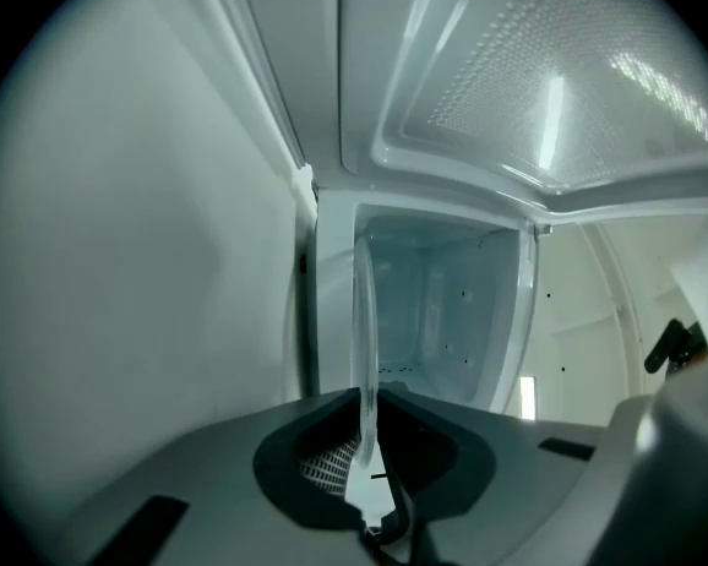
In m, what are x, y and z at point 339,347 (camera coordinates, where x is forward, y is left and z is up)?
(0.140, 0.012, -0.051)

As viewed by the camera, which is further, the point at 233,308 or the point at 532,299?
the point at 532,299

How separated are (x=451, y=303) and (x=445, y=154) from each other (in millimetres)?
283

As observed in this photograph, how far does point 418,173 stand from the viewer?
0.316ft

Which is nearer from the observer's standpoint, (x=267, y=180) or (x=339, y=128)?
(x=339, y=128)

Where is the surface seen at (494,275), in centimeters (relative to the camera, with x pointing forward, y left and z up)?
(18.6, -16.8, 1.2)

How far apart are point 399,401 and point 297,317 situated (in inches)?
4.24

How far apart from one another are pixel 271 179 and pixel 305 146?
2.9 centimetres

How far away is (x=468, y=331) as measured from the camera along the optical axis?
253 millimetres

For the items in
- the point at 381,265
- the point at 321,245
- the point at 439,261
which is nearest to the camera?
the point at 321,245

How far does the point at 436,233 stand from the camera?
26.8 cm

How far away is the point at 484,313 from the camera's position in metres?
0.212

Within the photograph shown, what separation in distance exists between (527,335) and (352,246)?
8.52 inches

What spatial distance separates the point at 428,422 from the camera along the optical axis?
59 millimetres

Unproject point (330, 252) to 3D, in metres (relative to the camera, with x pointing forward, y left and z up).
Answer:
(0.138, 0.018, 0.023)

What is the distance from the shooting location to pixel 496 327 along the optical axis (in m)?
0.176

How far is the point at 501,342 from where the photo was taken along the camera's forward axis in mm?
165

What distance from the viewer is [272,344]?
10.6 centimetres

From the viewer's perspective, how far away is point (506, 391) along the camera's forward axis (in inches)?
6.26

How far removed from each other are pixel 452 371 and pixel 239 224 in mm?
351

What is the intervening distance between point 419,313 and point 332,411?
14.33 inches

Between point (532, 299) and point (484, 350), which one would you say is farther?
point (484, 350)

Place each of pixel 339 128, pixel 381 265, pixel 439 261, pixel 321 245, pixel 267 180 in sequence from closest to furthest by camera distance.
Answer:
pixel 339 128 → pixel 267 180 → pixel 321 245 → pixel 439 261 → pixel 381 265
